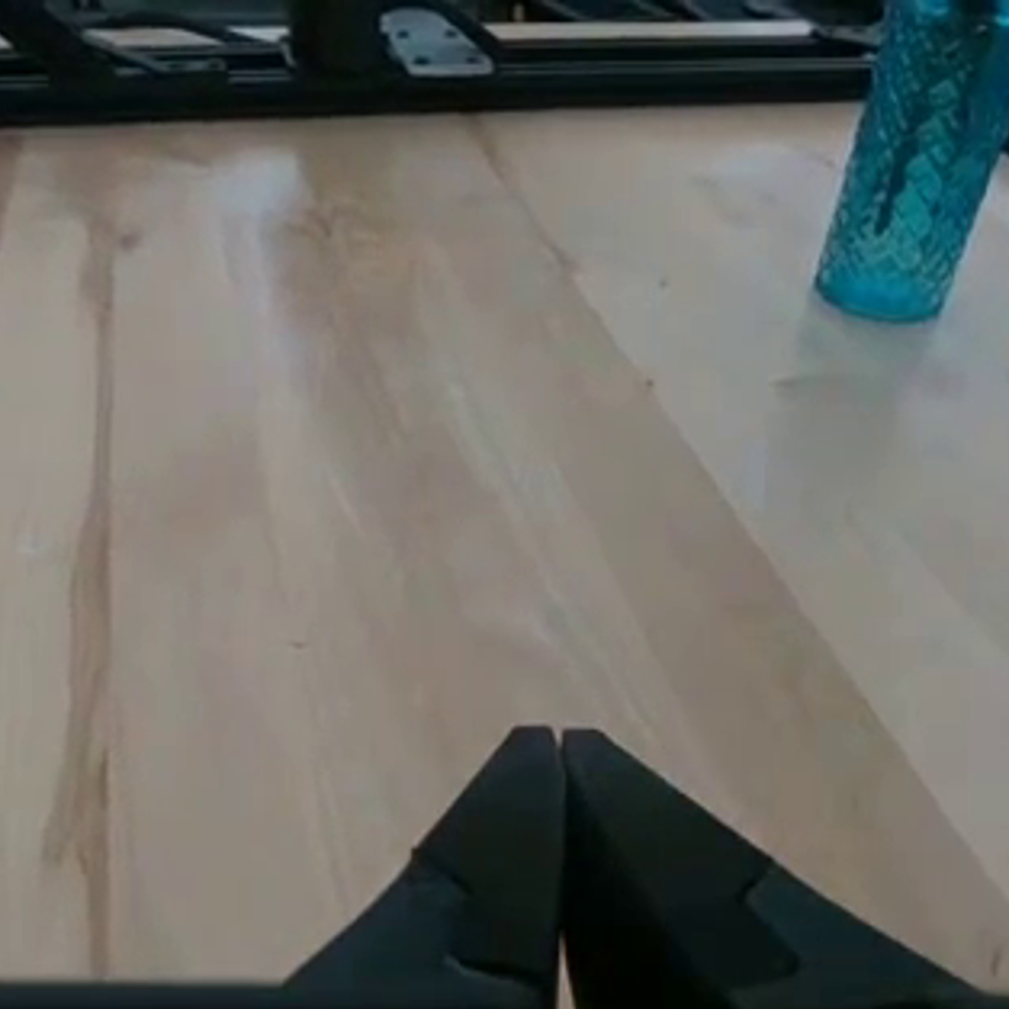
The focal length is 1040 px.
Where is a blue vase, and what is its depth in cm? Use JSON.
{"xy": [962, 46], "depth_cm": 36.5}
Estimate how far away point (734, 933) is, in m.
0.064
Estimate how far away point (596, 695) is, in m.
0.264
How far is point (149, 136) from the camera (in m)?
0.539
